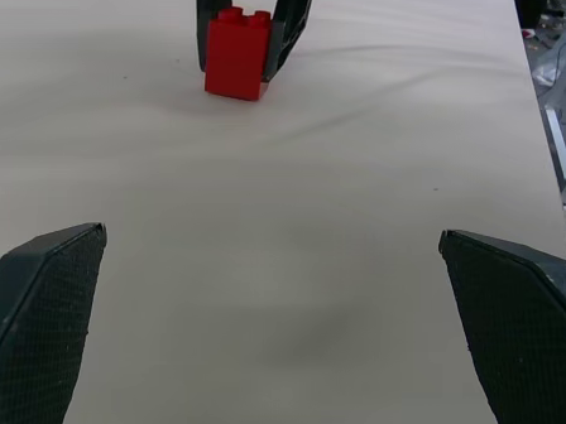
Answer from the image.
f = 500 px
Q1. please estimate depth for the red cube seen at (240, 53)
Measure in inches.
A1. 9.6 inches

Q2. Q: distance between point (536, 128) and the red cube seen at (240, 53)? Measure in inches.
A2. 6.6 inches

Q3. In this picture, how far from the camera is point (475, 318)? Measure in inches.
A3. 3.6 inches

